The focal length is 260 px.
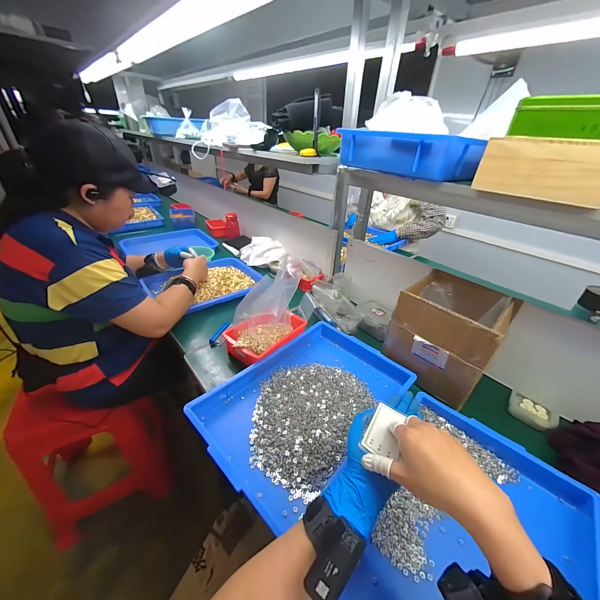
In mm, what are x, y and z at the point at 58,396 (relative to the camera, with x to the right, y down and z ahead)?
(-706, 281, 762)

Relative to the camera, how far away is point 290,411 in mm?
538

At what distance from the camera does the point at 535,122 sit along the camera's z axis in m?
0.381

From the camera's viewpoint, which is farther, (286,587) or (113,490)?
(113,490)

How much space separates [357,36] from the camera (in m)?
0.654

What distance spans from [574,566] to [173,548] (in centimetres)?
131.8

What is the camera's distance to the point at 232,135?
103.9cm

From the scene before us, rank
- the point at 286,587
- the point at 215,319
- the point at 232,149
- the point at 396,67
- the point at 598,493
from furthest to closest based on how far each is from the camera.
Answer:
the point at 232,149 > the point at 215,319 > the point at 396,67 > the point at 598,493 > the point at 286,587

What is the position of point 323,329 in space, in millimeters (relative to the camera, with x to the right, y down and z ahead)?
(68, 85, 755)

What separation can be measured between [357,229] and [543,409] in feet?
2.117

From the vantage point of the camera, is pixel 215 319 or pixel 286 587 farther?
pixel 215 319

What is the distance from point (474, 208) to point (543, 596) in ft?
1.696

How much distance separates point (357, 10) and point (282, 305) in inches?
29.20

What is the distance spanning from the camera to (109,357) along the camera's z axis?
75.2cm

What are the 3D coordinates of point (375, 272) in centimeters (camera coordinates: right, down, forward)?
(23.8, -8.8, 82.2)

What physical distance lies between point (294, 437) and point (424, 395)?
0.958 feet

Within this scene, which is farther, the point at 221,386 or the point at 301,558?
the point at 221,386

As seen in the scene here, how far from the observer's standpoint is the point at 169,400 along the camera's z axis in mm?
1079

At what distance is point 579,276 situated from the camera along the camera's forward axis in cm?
164.9

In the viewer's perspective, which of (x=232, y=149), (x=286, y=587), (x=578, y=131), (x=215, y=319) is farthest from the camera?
(x=232, y=149)

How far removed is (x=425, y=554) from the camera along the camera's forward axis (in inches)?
14.58

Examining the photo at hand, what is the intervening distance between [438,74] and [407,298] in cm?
201.4

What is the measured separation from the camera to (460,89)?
1.721 m
